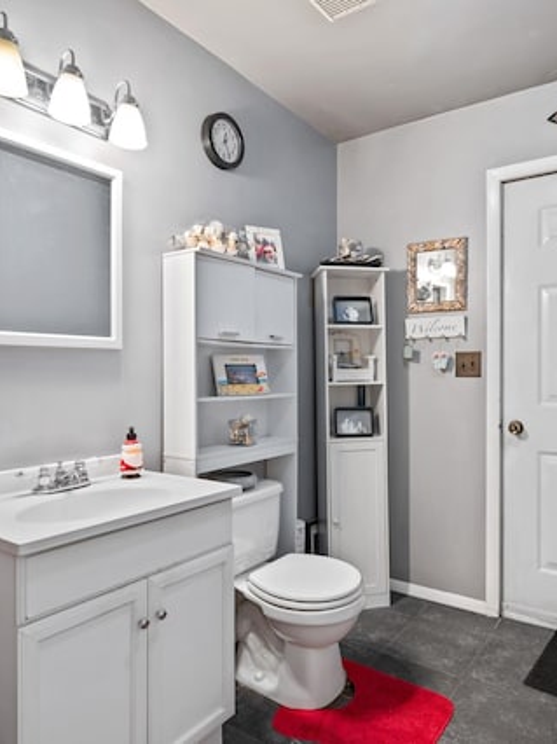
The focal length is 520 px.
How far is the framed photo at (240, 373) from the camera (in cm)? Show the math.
Edges: (212, 375), (268, 375)
Physical size ≈ 24.2 cm
Apparent size = 268 − 212 = 56 px
Depth = focal length × physical size ÷ apparent size = 520 × 24.2 ÷ 56 = 224.7 cm
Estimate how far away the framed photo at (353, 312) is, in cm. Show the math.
Edges: (331, 309), (374, 309)
Physical size ≈ 22.9 cm
Apparent size = 374 − 331 = 43 px
Depth = focal length × physical size ÷ apparent size = 520 × 22.9 ÷ 43 = 276.9 cm
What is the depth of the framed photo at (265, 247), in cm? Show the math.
Edges: (246, 225), (284, 268)
Physical size ≈ 26.6 cm
Apparent size = √((284 − 246)² + (268 − 225)²) = 57 px
Depth = focal length × physical size ÷ apparent size = 520 × 26.6 ÷ 57 = 242.7 cm
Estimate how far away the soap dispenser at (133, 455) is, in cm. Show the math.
Edges: (135, 429), (128, 477)
Physical size ≈ 16.9 cm
Apparent size = √((135 − 128)² + (477 − 429)²) = 49 px
Depth = focal length × physical size ÷ apparent size = 520 × 16.9 ÷ 49 = 179.3 cm
